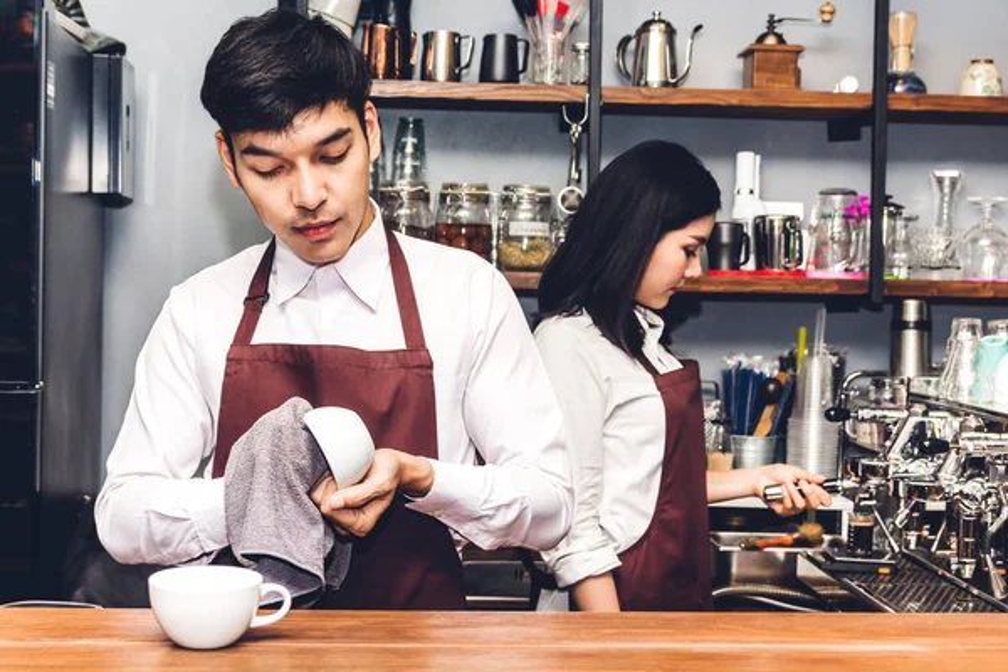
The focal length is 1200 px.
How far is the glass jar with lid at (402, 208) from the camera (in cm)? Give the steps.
Endpoints: (422, 183), (422, 239)
Actual size ≈ 14.3 cm
Apparent size = 239 − 183 = 56 px
Distance from the camera = focal length × actual size / apparent size = 1200 × 14.3 / 56 = 306.4 cm
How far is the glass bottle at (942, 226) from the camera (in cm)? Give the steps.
Endpoints: (942, 169), (934, 269)
Actual size ≈ 26.8 cm
Apparent size = √((942 − 934)² + (269 − 169)²) = 100 px
Distance from the camera = focal length × actual size / apparent size = 1200 × 26.8 / 100 = 321.6 cm
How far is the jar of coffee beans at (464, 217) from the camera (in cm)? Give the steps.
Endpoints: (484, 183), (484, 259)
Actual size ≈ 19.6 cm
Apparent size = 259 − 183 = 76 px
Distance from the camera = focal length × actual size / apparent size = 1200 × 19.6 / 76 = 309.5 cm
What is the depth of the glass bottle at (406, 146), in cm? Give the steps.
Endpoints: (411, 116), (409, 184)
Actual size ≈ 18.5 cm
Apparent size = √((411 − 409)² + (184 − 116)²) = 68 px
Distance from the camera = focal length × actual size / apparent size = 1200 × 18.5 / 68 = 326.5 cm
